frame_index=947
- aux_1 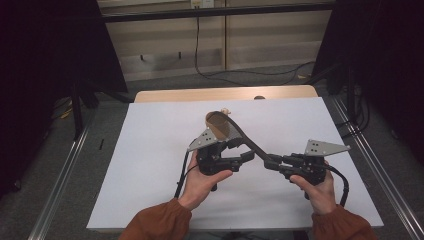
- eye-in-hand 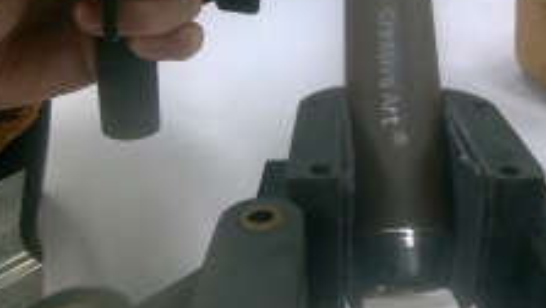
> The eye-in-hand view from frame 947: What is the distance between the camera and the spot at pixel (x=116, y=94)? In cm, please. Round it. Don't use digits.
Twenty-two centimetres
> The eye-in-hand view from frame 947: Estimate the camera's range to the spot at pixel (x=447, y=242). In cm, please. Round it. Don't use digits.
Eight centimetres
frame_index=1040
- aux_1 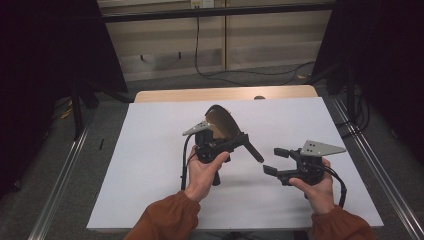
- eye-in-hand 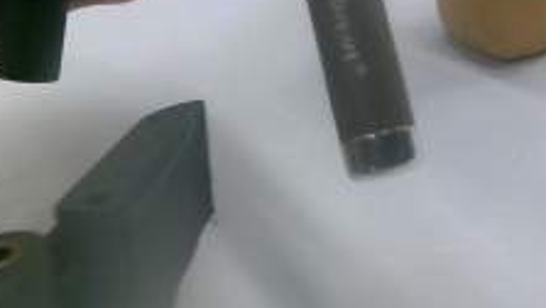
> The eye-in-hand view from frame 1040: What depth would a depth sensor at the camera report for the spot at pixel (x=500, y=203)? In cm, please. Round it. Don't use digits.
Twenty-two centimetres
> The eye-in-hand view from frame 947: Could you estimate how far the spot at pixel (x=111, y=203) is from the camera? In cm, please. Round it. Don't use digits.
Thirty-five centimetres
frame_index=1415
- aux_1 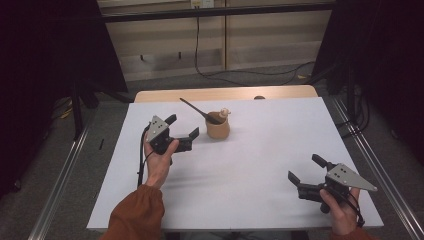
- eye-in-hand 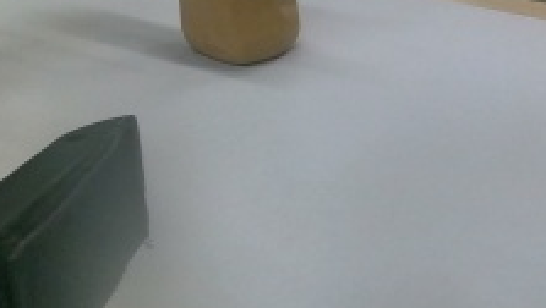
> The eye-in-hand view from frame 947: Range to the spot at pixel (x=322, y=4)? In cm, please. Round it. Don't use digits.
Fifty centimetres
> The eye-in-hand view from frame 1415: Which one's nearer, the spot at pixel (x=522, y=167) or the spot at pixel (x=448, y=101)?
The spot at pixel (x=522, y=167)
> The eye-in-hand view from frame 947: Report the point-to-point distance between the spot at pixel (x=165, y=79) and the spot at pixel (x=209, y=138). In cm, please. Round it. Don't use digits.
Twelve centimetres
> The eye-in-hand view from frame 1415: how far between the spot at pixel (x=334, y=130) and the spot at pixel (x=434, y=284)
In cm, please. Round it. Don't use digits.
Eleven centimetres
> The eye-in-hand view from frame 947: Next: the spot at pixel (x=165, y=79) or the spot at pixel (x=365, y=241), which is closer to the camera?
The spot at pixel (x=365, y=241)
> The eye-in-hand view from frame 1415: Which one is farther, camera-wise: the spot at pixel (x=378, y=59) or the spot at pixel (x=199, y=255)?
The spot at pixel (x=378, y=59)
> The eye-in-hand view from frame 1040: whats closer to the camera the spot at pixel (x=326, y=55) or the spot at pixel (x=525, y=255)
The spot at pixel (x=326, y=55)
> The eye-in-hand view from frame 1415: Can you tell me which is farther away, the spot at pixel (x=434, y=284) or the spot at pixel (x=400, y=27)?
The spot at pixel (x=400, y=27)
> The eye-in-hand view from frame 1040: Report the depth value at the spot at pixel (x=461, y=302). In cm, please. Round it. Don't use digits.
Twenty centimetres
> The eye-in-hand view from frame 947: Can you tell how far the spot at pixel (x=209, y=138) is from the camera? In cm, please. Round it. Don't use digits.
Thirty-eight centimetres
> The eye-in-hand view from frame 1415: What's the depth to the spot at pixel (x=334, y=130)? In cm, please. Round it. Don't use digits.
Twenty-nine centimetres
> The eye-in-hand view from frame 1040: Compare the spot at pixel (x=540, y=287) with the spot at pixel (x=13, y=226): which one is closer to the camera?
The spot at pixel (x=540, y=287)
